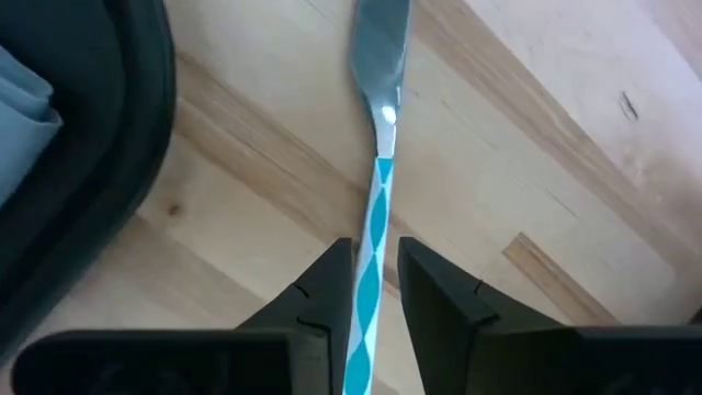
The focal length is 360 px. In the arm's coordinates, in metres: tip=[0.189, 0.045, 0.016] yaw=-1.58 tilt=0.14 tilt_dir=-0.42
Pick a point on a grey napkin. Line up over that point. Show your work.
Grey napkin: pixel (30, 121)
Going straight down, the gripper lands at: (375, 235)
Gap right in the picture ~ -0.106 m
Gap up in the picture ~ 0.041 m
Picture right, in the arm's axes = (cos(yaw), sin(yaw)) = (cos(-1.58), sin(-1.58)) = (-0.009, -1.000)
Picture up, in the arm's axes = (-sin(yaw), cos(yaw)) = (1.000, -0.009)
Move = gap right * picture right + gap up * picture up = -0.106 * (-0.009, -1.000) + 0.041 * (1.000, -0.009) = (0.042, 0.106) m
New position = tip + move = (0.189, 0.045) + (0.042, 0.106) = (0.231, 0.151) m
Length of the move = sqrt(0.042**2 + 0.106**2) = 0.114 m
Lined up to begin with (within 0.02 m)? 0.114 >= 0.02, so no
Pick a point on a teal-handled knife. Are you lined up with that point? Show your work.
Teal-handled knife: pixel (381, 34)
Going straight down, the gripper lands at: (375, 235)
Gap right in the picture ~ 0.001 m
Gap up in the picture ~ 0.069 m
Picture right, in the arm's axes = (cos(yaw), sin(yaw)) = (cos(-1.58), sin(-1.58)) = (-0.009, -1.000)
Picture up, in the arm's axes = (-sin(yaw), cos(yaw)) = (1.000, -0.009)
Move = gap right * picture right + gap up * picture up = 0.001 * (-0.009, -1.000) + 0.069 * (1.000, -0.009) = (0.069, -0.002) m
New position = tip + move = (0.189, 0.045) + (0.069, -0.002) = (0.258, 0.043) m
Length of the move = sqrt(0.069**2 + (-0.002)**2) = 0.069 m
Lined up (within 0.02 m)? 0.069 >= 0.02, so no
